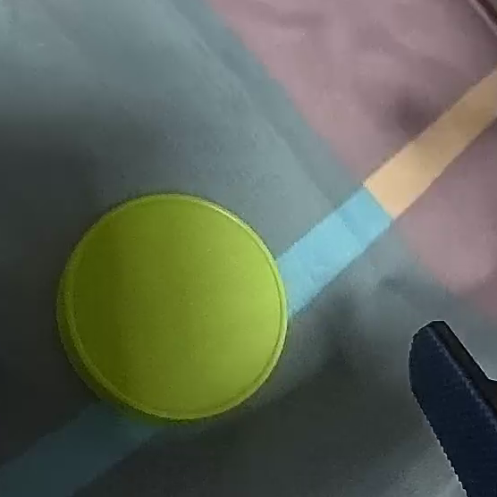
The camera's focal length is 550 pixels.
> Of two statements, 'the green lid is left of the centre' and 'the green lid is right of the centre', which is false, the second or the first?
The second
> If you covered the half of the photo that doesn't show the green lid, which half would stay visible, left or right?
Left
